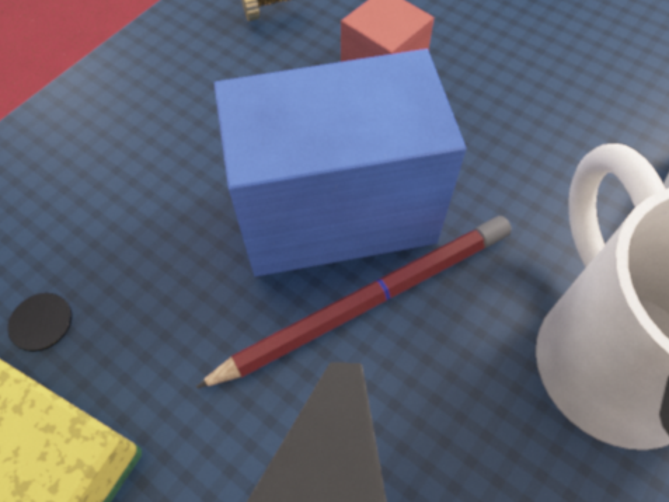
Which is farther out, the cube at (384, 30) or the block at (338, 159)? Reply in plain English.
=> The farther one is the cube.
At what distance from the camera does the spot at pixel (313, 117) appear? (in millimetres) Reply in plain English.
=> 206 millimeters.
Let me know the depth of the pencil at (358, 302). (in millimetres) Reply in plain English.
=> That's 235 millimeters.
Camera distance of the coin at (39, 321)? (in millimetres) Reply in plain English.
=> Its depth is about 240 millimeters.
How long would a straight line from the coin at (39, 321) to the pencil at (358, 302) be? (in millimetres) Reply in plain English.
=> About 133 millimeters.
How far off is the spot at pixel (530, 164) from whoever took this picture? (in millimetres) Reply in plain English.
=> I'd estimate 279 millimeters.
